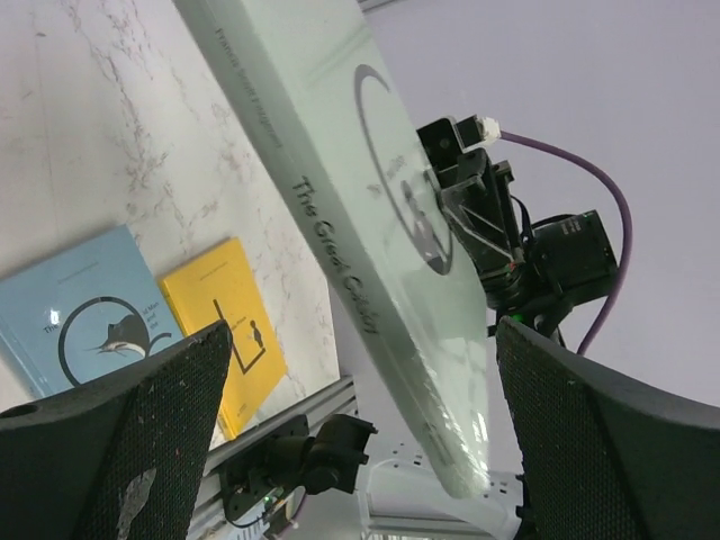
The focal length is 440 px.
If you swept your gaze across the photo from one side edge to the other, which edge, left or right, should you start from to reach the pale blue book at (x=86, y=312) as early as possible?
Left

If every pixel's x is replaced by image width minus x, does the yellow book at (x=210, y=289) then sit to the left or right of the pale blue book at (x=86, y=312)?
Left

